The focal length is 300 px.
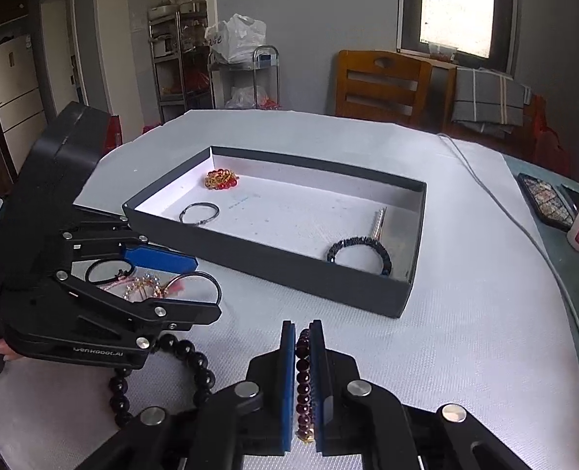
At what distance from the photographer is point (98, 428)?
0.473ft

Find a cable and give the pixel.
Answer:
[524, 230]

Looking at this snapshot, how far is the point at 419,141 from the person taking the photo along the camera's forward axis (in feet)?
1.755

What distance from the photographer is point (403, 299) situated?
20.2cm

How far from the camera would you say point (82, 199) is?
1.334 feet

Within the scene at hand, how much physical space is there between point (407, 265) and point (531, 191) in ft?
1.073

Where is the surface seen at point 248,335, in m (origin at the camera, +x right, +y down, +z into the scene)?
(-0.031, 0.074, 0.213)

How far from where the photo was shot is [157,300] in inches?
6.45

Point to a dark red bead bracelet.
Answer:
[303, 378]

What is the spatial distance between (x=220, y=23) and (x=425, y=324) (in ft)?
5.185

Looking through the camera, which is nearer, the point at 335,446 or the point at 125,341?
the point at 335,446

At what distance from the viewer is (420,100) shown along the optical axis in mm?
1048

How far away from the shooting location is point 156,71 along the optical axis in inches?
87.51

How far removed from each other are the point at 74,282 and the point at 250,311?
137 millimetres

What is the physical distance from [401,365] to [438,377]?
30 millimetres

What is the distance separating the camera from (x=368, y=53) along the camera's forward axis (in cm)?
109.9

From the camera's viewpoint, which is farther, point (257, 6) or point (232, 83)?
point (232, 83)

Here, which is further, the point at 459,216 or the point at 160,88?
the point at 160,88

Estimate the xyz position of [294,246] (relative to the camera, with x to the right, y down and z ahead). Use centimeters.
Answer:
(0.5, 1.1, 28.8)
